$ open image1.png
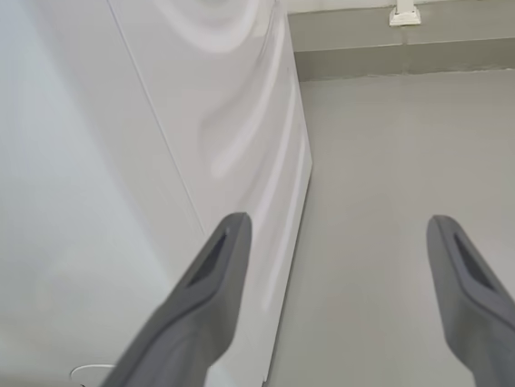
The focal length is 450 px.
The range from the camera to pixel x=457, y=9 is 951 mm.
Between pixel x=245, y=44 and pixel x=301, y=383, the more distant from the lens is pixel x=301, y=383.
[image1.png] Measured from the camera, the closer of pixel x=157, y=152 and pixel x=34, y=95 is pixel x=34, y=95.
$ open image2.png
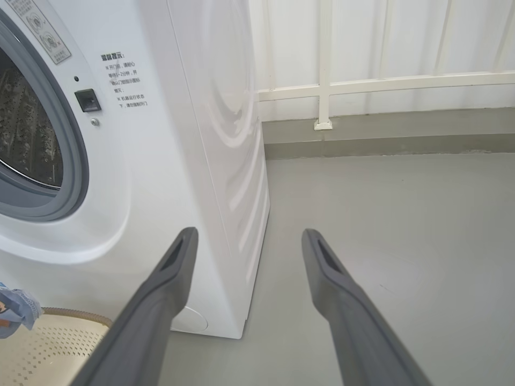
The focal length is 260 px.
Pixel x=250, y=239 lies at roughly 537 mm from the camera.
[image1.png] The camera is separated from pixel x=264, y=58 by 479 mm.
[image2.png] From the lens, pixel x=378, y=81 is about 954 mm away.
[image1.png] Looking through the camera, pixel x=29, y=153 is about 245 mm away.
